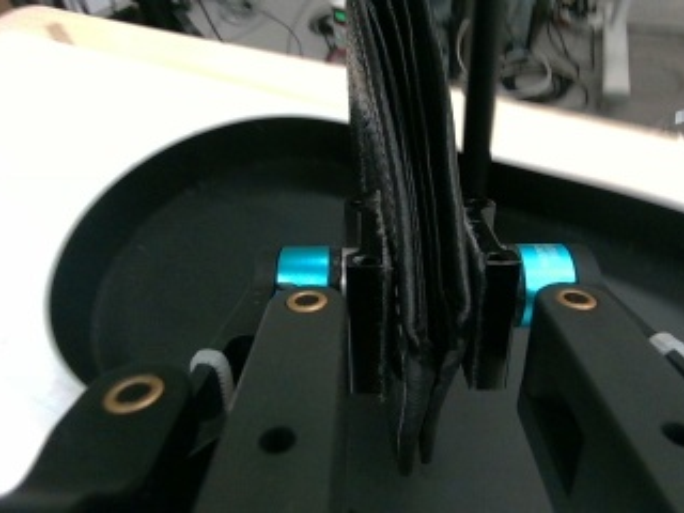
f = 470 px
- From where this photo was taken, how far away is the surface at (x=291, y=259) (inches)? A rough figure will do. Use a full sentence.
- The z-distance from the camera to the surface at (x=291, y=259) is 4 in.
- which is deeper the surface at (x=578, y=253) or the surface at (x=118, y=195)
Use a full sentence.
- In this photo, of the surface at (x=578, y=253) and the surface at (x=118, y=195), the more distant one is the surface at (x=118, y=195).
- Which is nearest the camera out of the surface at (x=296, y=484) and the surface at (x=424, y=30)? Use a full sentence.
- Depth-wise, of the surface at (x=296, y=484) and the surface at (x=424, y=30), the nearer is the surface at (x=296, y=484).
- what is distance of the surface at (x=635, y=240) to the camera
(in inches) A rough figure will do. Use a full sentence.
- The camera is separated from the surface at (x=635, y=240) by 7 in.
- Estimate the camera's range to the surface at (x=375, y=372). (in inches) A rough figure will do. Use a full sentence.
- From the lens, the surface at (x=375, y=372) is about 4 in away.
